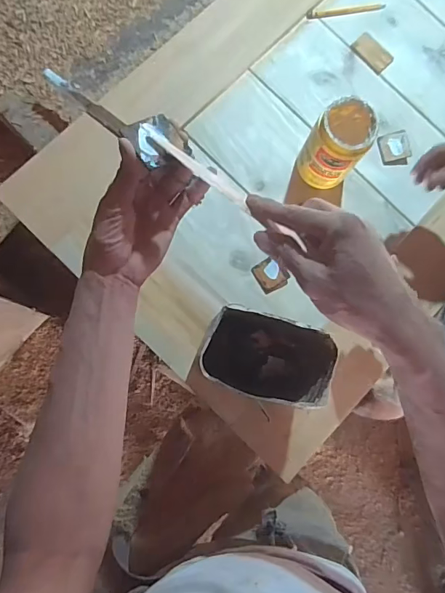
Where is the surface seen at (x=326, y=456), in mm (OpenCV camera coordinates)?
(357, 550, 1417)

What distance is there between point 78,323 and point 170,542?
0.51 m

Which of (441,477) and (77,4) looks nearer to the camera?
(441,477)

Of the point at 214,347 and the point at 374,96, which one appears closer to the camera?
the point at 214,347

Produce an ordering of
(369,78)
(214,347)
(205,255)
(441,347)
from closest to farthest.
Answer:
(441,347) → (214,347) → (205,255) → (369,78)

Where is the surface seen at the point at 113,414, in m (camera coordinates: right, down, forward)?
(-0.111, 0.121, 0.423)

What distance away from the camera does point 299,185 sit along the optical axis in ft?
2.59

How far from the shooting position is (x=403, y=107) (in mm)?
824

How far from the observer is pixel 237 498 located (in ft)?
2.54

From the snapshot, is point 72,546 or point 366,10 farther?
point 366,10

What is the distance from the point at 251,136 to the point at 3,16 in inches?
20.62

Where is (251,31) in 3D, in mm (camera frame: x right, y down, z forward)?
(54, -498, 826)

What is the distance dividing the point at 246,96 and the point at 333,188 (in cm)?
23.9

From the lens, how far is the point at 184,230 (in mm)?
756

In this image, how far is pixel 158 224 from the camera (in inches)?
18.47

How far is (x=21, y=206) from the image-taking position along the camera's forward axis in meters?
0.72

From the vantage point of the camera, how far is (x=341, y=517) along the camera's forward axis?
138.5cm

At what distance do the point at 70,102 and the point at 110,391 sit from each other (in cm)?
63.1

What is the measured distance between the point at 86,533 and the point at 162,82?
736 millimetres

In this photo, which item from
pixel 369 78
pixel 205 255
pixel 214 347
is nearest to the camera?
pixel 214 347

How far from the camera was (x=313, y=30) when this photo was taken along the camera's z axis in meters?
0.84

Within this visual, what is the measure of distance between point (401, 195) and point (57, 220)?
24.75 inches

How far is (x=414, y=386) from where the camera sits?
0.33 metres
